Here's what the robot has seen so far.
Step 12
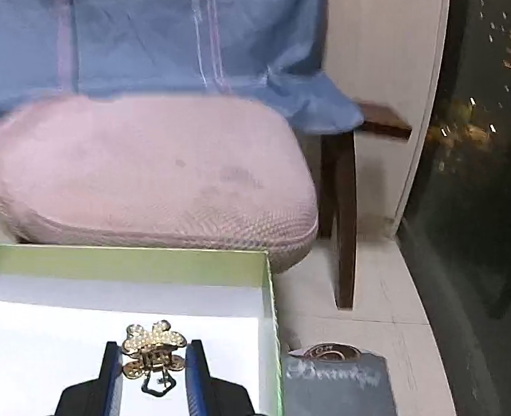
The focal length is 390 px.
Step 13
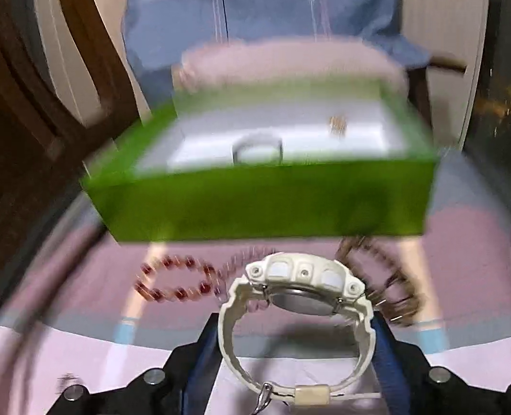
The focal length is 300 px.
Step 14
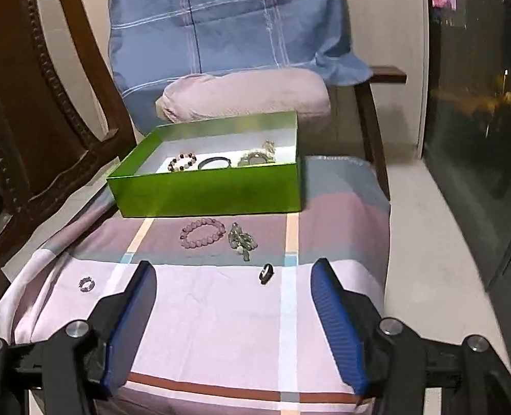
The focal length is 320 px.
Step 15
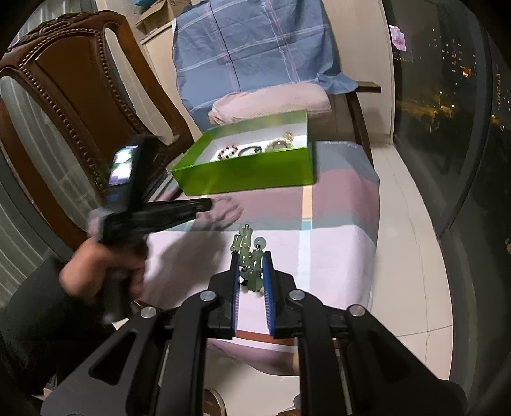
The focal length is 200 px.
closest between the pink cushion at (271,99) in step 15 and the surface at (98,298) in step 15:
The surface at (98,298) in step 15.
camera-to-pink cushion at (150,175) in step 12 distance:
358 mm.
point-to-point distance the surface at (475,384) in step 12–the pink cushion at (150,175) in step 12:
807 mm.
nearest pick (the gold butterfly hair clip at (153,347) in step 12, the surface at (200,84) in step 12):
The gold butterfly hair clip at (153,347) in step 12.
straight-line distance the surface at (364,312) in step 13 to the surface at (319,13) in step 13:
1000 mm.
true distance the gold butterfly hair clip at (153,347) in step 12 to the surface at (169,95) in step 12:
528 mm.
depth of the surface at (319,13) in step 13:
810 mm.
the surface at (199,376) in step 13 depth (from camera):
81 mm.
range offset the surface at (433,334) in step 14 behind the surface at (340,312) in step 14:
558 mm.
